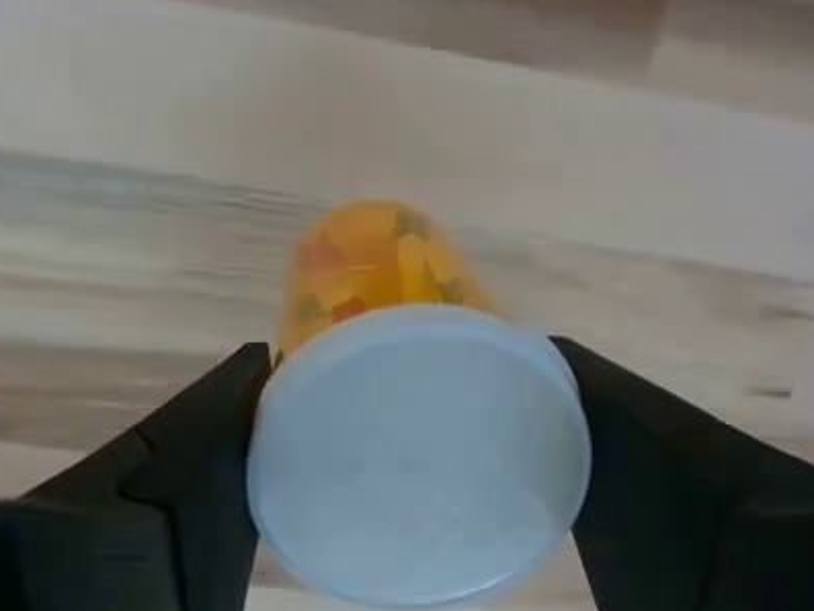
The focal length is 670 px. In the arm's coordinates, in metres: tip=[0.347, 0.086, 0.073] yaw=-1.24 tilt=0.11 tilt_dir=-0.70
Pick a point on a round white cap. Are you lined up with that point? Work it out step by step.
Round white cap: at (419, 454)
Going straight down, the gripper lands at: (399, 374)
Gap right in the image ≈ -0.003 m
Gap up in the image ≈ 0.004 m
Image right, in the arm's axes = (cos(yaw), sin(yaw)) = (cos(-1.24), sin(-1.24)) = (0.325, -0.946)
Image up, in the arm's axes = (-sin(yaw), cos(yaw)) = (0.946, 0.325)
Move = gap right * image right + gap up * image up = -0.003 * (0.325, -0.946) + 0.004 * (0.946, 0.325) = (0.003, 0.004) m
New position = tip + move = (0.347, 0.086) + (0.003, 0.004) = (0.350, 0.090) m
Distance to move = sqrt(0.003^2 + 0.004^2) = 0.005 m
Lined up (within 0.02 m)? 0.005 < 0.02, so yes
